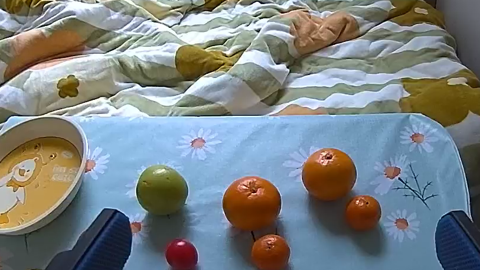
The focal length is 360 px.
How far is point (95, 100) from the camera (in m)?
0.814
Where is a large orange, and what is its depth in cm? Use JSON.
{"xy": [251, 203], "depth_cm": 34.0}
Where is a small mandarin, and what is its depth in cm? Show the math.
Position in the image: (270, 252)
Edges: (250, 253), (290, 253)
Size in the image = 290 − 250 = 40 px
Real size ≈ 3.7 cm
Distance = focal length × real size / size in the image = 360 × 3.7 / 40 = 33.3 cm
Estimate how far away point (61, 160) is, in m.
0.422
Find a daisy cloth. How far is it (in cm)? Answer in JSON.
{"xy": [268, 146], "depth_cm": 45.7}
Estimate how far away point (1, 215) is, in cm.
34.6
